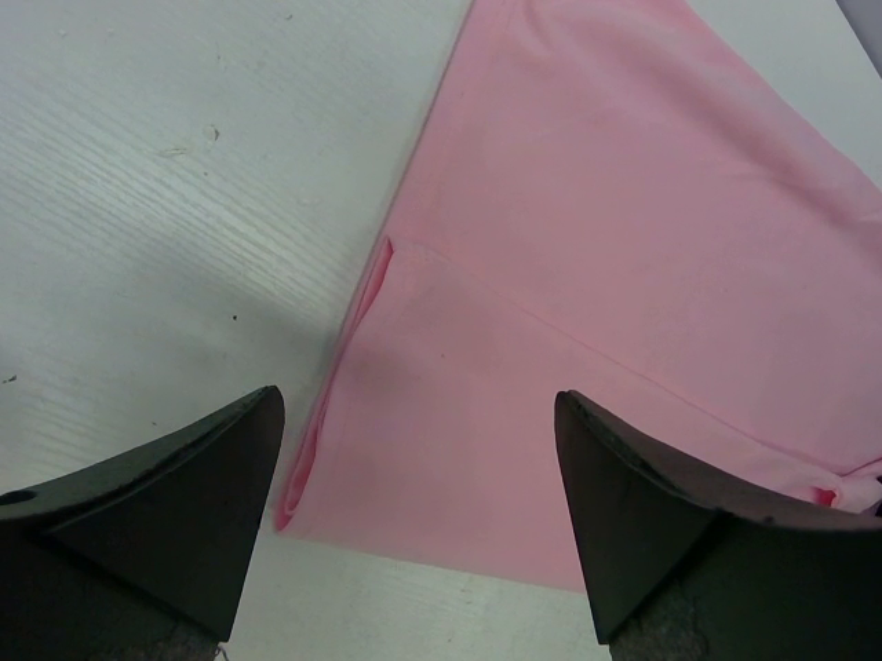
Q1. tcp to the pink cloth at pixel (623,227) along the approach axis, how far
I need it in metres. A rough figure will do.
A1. 0.15 m.

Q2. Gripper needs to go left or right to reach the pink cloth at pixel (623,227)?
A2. Right.

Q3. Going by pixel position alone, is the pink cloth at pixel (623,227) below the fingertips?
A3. No.

